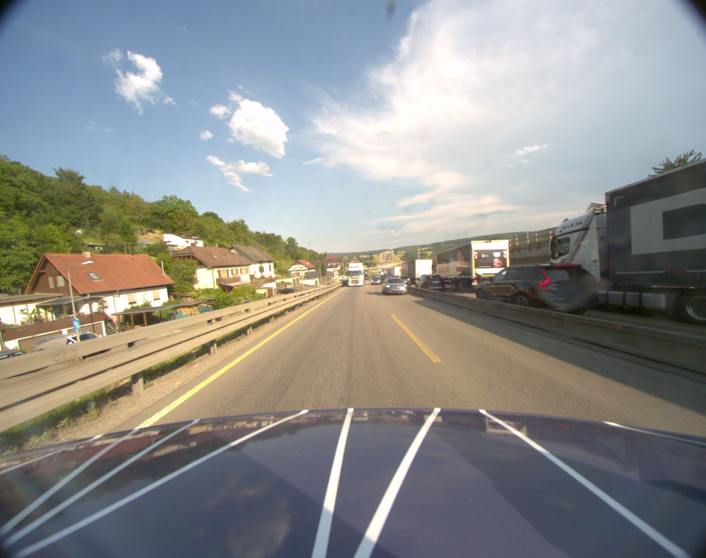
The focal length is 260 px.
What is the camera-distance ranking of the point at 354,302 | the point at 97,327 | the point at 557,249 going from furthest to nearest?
the point at 97,327, the point at 354,302, the point at 557,249

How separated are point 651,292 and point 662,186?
115 inches

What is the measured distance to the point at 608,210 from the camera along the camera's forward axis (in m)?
9.48

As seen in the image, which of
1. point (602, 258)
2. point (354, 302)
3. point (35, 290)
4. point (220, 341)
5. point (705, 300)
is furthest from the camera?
point (35, 290)

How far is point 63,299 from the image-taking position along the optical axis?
27.0m

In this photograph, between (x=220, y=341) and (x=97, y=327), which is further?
(x=97, y=327)

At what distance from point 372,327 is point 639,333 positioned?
675cm

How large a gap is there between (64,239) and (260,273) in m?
40.9

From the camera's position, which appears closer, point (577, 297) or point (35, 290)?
point (577, 297)

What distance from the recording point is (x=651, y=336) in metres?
6.13

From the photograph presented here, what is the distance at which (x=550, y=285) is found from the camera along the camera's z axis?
7.58 m

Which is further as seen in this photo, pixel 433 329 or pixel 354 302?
pixel 354 302

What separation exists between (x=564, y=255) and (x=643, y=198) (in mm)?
3401

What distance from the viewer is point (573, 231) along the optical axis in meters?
10.00

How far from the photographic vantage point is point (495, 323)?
830cm

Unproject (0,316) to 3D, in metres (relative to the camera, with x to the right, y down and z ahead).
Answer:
(-32.67, 3.43, 23.34)

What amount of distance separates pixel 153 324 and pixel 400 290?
28.5m

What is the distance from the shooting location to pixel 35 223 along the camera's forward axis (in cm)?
3709

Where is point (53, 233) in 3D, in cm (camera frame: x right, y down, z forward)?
(-3849, -577, 3251)

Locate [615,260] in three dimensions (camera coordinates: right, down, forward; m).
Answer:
(8.42, -0.60, 8.31)

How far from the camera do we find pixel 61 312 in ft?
89.7

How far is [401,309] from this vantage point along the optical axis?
12.5m

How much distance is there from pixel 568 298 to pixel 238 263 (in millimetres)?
51767
